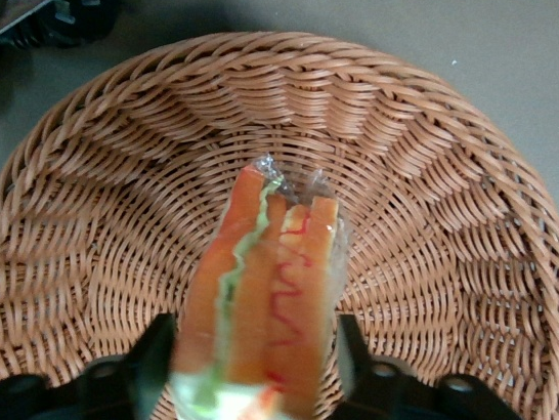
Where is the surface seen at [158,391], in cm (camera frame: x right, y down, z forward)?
(-4.2, 6.3, 13.9)

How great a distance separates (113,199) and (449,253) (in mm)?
187

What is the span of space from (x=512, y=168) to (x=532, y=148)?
6.9 cm

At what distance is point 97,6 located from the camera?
19.7cm

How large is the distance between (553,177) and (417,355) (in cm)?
12.7

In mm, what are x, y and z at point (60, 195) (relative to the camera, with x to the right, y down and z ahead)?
(-108, -7, 198)

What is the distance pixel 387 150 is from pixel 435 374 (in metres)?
0.132

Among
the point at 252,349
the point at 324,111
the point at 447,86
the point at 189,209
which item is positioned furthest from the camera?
the point at 189,209

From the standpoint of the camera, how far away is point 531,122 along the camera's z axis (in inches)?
8.45

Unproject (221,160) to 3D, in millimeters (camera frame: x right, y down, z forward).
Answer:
(-31, -27, 213)

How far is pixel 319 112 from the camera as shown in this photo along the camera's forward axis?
0.639 ft

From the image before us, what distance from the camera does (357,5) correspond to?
20.9 cm

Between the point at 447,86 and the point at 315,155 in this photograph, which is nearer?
the point at 447,86

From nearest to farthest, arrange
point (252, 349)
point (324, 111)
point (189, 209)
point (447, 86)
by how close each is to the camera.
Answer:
point (252, 349)
point (447, 86)
point (324, 111)
point (189, 209)

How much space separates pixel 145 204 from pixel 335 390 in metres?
0.153

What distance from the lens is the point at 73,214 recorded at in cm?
21.0

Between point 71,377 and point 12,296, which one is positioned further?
point 71,377

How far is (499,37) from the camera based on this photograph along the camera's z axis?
20.8cm

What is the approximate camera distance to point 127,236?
224mm

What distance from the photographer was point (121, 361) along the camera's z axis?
0.121 metres

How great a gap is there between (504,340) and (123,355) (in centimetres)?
18.0

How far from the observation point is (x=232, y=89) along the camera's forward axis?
7.24 inches
